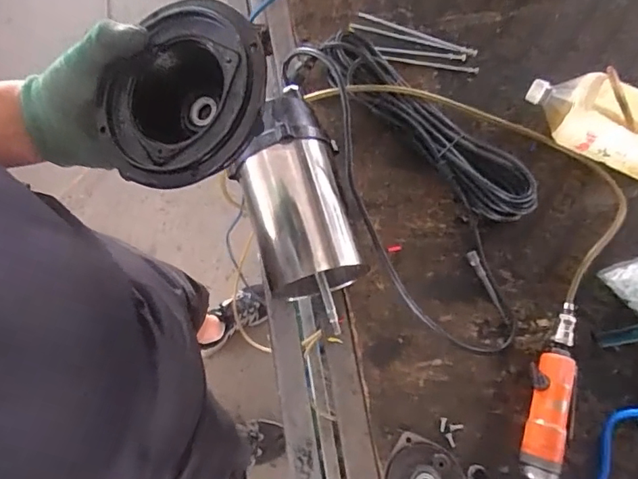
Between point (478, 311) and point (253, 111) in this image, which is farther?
point (478, 311)

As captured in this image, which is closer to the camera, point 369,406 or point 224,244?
point 369,406

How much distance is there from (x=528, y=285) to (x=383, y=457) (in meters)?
0.282

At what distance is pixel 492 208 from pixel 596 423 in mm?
279

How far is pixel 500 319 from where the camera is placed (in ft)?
2.036

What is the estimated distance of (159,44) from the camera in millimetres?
377

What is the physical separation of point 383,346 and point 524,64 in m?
0.476

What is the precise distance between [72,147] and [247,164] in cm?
22.1

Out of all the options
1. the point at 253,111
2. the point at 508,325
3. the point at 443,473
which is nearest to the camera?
the point at 253,111

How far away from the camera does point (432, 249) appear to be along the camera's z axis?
658 mm

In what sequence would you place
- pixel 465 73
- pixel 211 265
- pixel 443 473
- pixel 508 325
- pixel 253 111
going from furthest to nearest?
pixel 211 265, pixel 465 73, pixel 508 325, pixel 443 473, pixel 253 111

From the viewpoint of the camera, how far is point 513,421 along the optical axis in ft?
1.910

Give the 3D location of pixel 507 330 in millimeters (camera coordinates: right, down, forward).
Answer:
(231, 112, 612)

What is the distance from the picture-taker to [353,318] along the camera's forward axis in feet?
2.057

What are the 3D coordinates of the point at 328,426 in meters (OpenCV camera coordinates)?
(0.012, 0.224, 0.590)

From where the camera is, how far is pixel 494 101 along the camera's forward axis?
0.751m

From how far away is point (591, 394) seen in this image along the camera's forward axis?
0.597 m

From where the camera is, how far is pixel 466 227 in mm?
661

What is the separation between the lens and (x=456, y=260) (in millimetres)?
652

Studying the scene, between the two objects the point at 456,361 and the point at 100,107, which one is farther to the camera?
the point at 456,361

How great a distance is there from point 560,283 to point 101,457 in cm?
55.7

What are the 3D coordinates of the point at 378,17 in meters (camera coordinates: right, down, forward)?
(0.094, -0.351, 0.784)

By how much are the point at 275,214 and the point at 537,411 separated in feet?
1.216
